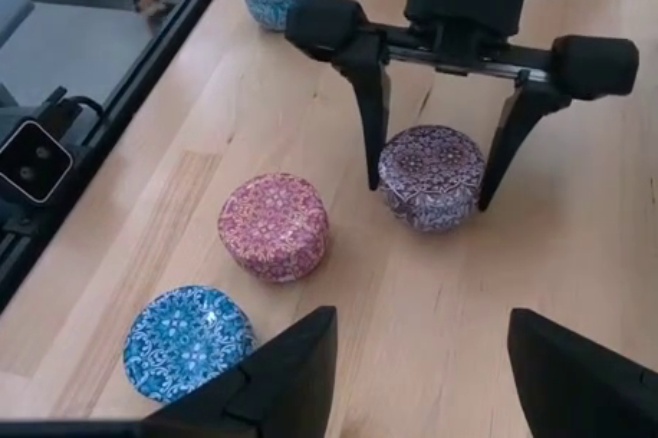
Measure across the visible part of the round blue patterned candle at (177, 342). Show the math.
True span ≈ 6.2 cm
Endpoints: (127, 373), (237, 305)
Span in pixels = sqrt((237 - 127)^2 + (373 - 305)^2) = 129 px
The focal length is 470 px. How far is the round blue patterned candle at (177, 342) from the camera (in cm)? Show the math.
Distance = focal length * true span / span in pixels = 470 * 6.2 / 129 = 22.6 cm
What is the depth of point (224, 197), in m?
0.33
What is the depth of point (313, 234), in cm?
26.5
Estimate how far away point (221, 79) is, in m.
0.39
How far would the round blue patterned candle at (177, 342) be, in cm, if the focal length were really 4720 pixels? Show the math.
Distance = focal length * true span / span in pixels = 4720 * 6.2 / 129 = 226.9 cm
